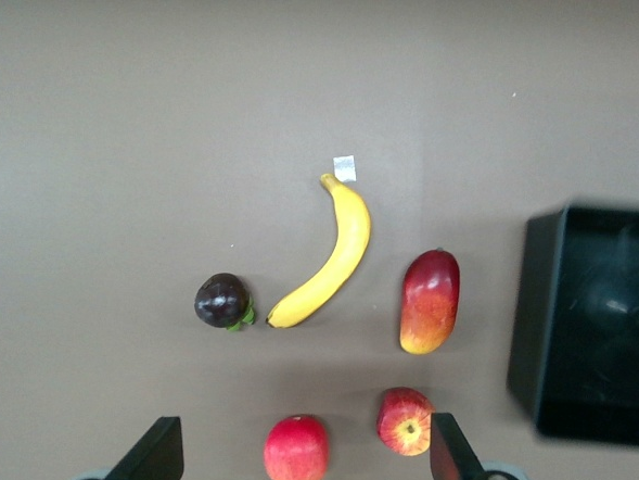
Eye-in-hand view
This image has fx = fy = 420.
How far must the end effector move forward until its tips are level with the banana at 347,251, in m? 0.314 m.
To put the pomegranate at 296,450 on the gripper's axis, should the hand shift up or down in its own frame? Down.
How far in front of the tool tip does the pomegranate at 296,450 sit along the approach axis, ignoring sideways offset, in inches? 11.3 in.
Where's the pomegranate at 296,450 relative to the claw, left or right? Left.
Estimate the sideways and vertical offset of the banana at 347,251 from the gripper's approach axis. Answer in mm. Right: 24 mm / up: 51 mm.
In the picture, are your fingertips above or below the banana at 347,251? Below.
